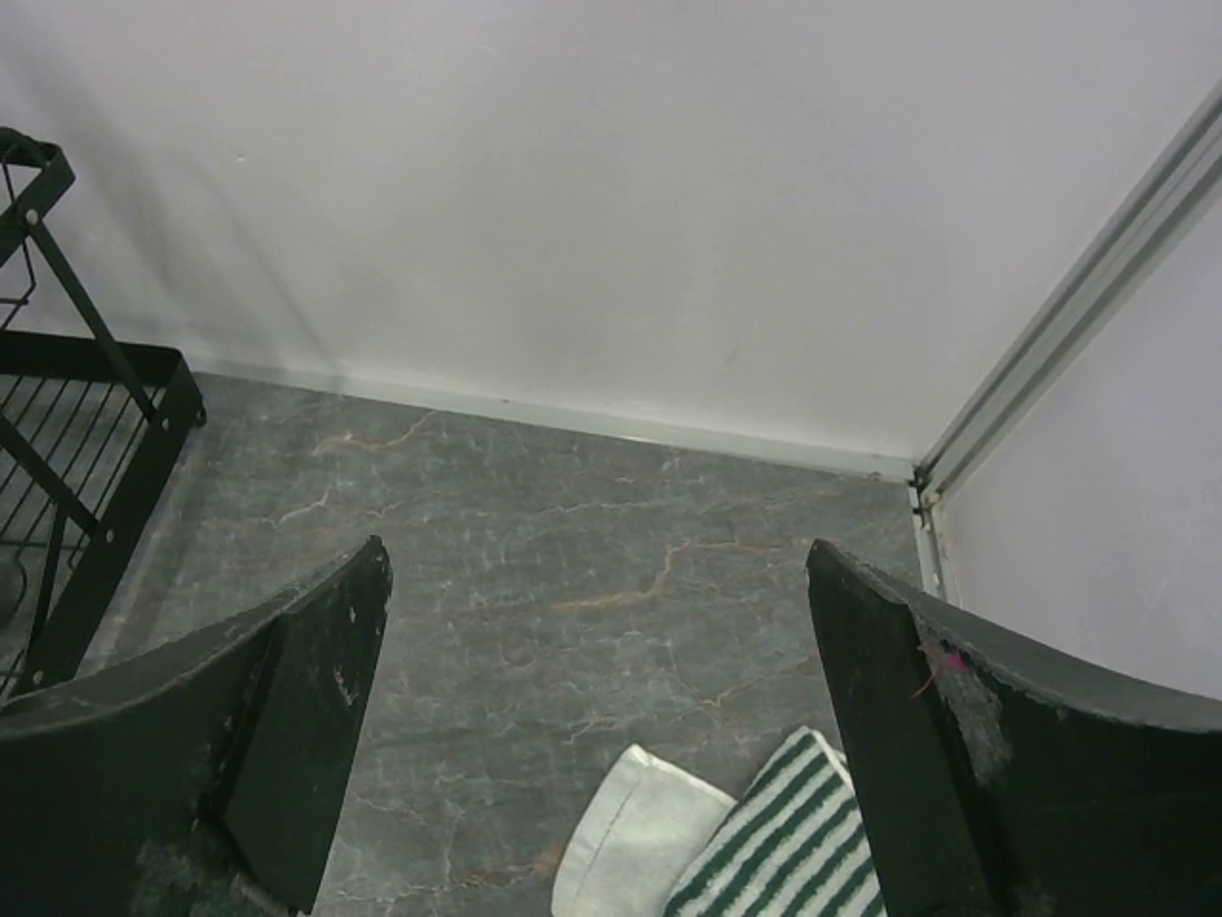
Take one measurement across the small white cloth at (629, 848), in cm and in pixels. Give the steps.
Actual size ≈ 6.8 cm
Opposite edges: (580, 820), (679, 878)
Apparent size = √((679 - 580)² + (878 - 820)²) = 115 px
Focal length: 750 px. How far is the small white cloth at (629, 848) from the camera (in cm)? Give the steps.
Depth = focal length · actual size / apparent size = 750 · 6.8 / 115 = 44.3 cm
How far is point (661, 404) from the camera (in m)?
0.666
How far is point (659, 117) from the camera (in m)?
0.456
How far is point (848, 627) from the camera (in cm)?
12.6
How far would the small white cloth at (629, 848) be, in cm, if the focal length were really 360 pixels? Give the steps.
Depth = focal length · actual size / apparent size = 360 · 6.8 / 115 = 21.3 cm
